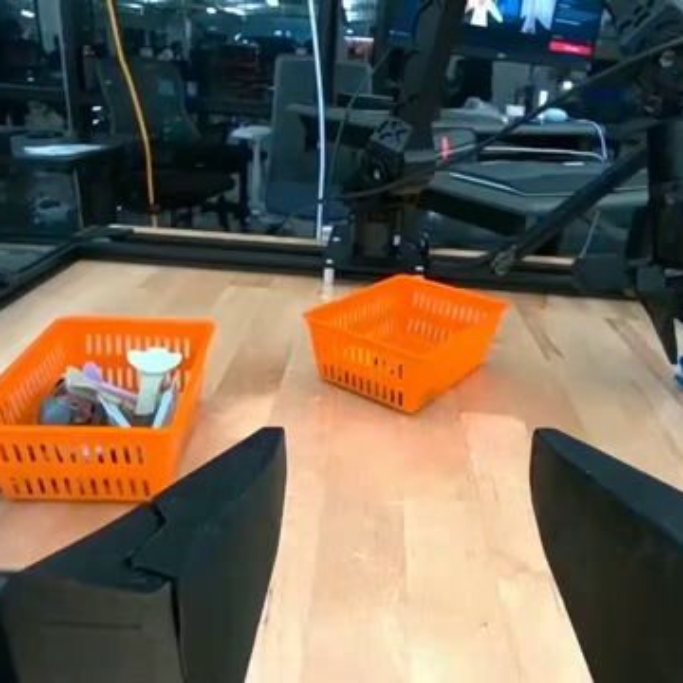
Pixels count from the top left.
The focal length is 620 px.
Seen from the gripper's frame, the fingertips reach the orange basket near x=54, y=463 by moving 17.0 cm left, 11.6 cm down and 19.1 cm forward.
